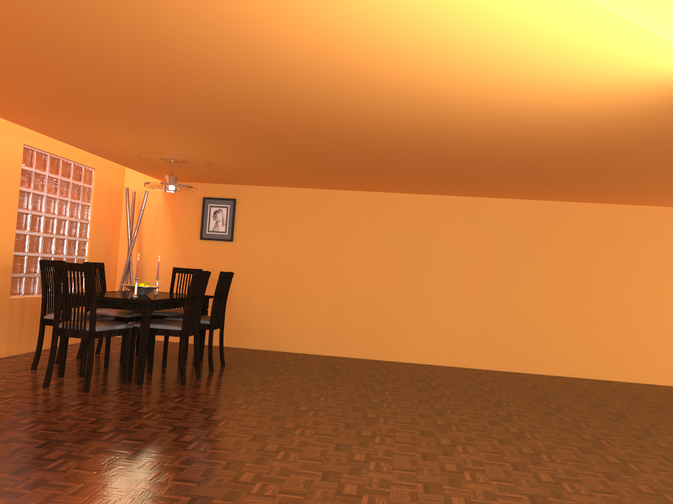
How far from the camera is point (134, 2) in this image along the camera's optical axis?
1.97 m

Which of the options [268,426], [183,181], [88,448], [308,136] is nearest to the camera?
[88,448]

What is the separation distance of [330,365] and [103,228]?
273cm

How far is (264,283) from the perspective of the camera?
20.0 feet

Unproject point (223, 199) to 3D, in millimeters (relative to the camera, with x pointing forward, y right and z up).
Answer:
(6171, -1200, 560)

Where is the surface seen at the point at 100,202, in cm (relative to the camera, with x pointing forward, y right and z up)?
(589, -239, 50)

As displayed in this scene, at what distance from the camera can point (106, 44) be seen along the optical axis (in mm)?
2379

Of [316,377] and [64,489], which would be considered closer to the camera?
[64,489]

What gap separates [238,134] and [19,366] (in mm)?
2386

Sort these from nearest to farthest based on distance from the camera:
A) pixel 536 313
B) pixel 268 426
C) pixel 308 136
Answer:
pixel 268 426 → pixel 308 136 → pixel 536 313

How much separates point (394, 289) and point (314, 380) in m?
1.70

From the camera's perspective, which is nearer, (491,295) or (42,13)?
(42,13)

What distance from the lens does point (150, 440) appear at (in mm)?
2758

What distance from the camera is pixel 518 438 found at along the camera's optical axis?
3.25 metres

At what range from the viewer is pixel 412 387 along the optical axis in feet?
14.9

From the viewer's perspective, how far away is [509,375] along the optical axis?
5.54 m

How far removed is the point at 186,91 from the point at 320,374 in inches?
107

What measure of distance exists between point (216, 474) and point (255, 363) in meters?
2.84

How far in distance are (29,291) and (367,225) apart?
124 inches

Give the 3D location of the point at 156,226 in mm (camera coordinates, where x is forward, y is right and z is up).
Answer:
(6280, -1937, 273)

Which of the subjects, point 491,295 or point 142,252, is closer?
point 491,295

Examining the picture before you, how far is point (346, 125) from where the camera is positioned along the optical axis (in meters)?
3.40

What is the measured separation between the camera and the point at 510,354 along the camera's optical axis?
18.9ft
